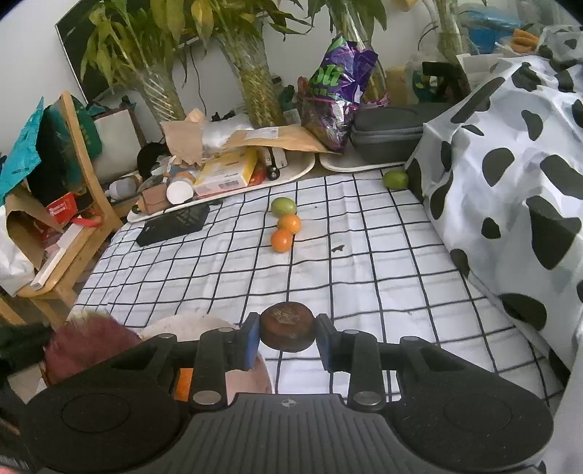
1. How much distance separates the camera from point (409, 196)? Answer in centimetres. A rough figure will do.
35 centimetres.
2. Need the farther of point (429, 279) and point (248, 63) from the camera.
Point (248, 63).
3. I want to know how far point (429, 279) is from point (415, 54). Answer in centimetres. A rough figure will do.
54 centimetres.
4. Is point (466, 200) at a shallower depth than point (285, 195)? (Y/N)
Y.
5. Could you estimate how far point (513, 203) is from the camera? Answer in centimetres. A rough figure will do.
21 centimetres.
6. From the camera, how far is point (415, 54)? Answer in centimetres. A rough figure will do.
45 centimetres.
